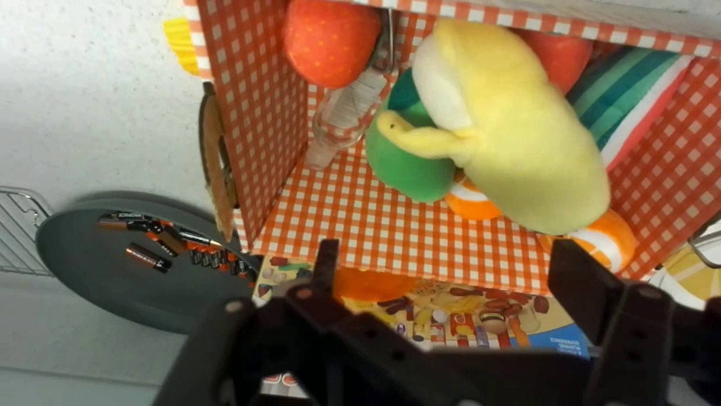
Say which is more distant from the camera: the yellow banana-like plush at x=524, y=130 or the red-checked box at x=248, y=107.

The red-checked box

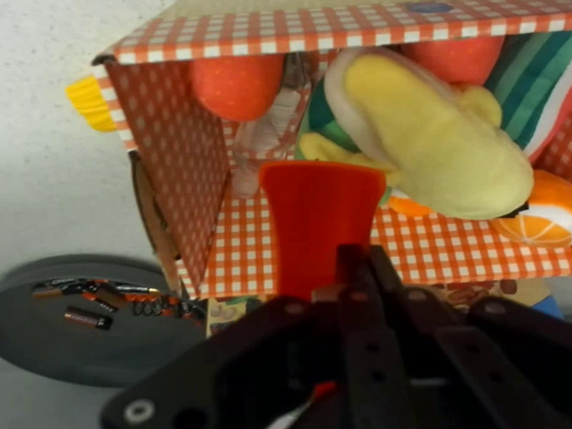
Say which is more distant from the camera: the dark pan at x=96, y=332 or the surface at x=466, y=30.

The dark pan at x=96, y=332

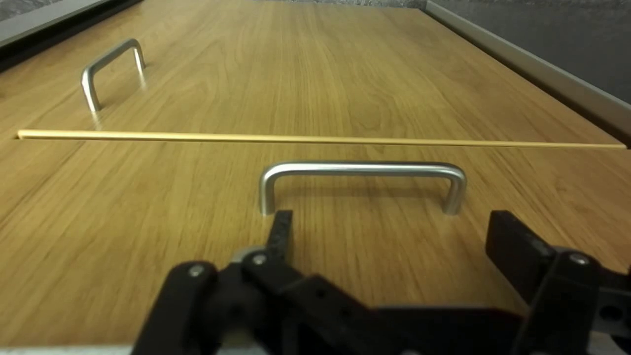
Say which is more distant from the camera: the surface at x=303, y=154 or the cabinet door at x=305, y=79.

The cabinet door at x=305, y=79

